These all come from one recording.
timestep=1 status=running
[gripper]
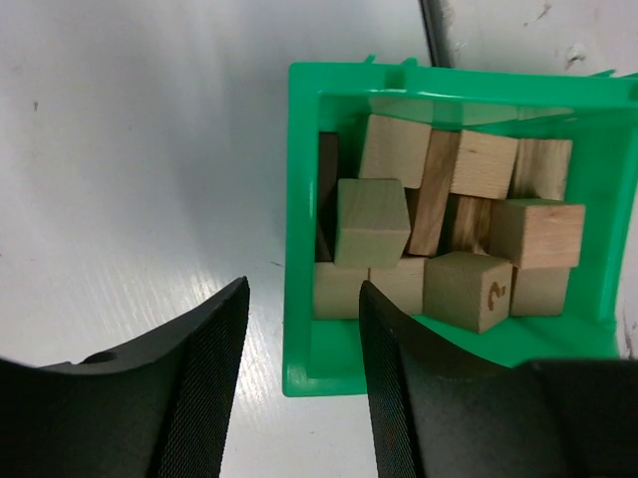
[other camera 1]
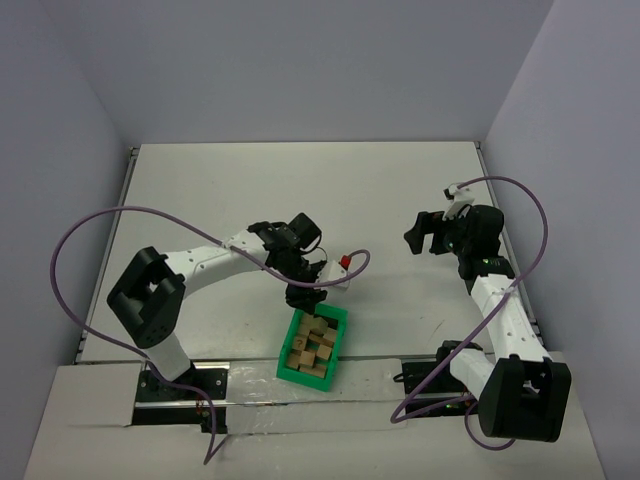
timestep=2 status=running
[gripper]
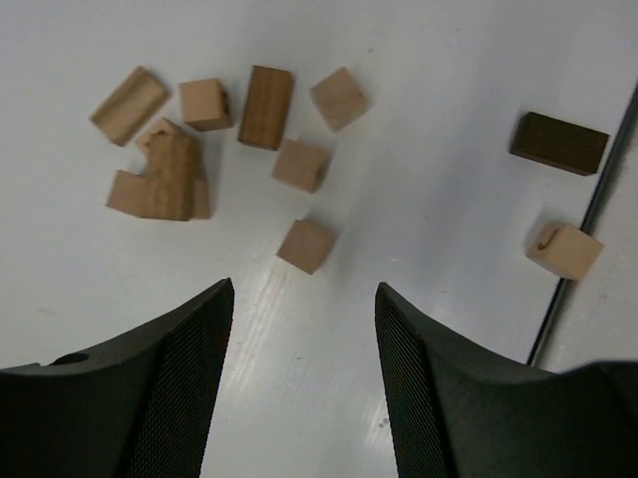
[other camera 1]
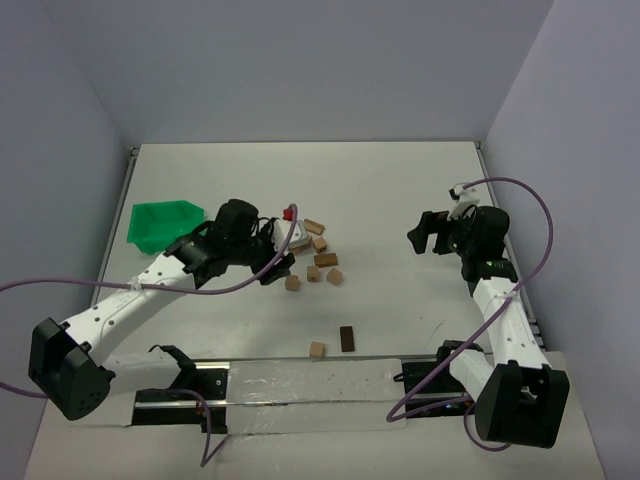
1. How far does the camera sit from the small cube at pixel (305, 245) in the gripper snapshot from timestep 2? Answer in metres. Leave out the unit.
0.282
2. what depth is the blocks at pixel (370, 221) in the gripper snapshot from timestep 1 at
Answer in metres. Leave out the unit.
0.162
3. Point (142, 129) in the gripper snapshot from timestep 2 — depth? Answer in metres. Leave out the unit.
0.318
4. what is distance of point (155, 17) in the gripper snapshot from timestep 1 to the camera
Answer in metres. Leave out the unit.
0.179
